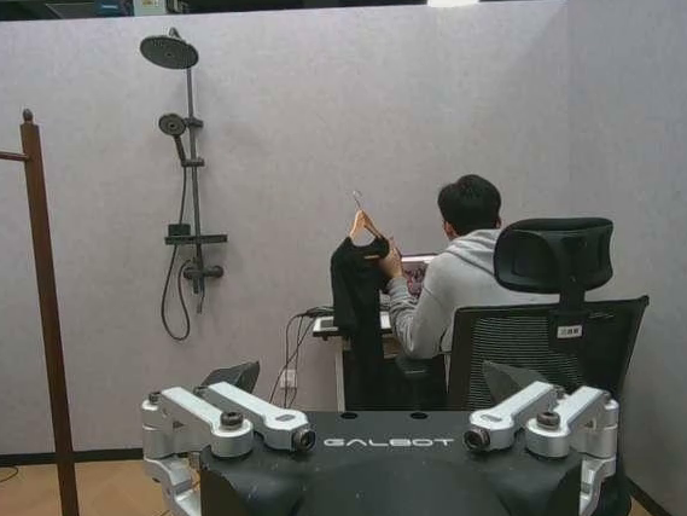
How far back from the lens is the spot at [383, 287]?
around 153.6 cm
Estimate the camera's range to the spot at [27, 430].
around 242.2 cm
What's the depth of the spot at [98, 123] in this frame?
around 231.7 cm
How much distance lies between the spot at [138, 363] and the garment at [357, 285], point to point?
around 151.5 cm
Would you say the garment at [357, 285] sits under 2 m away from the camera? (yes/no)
yes
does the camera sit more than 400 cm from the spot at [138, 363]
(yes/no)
no
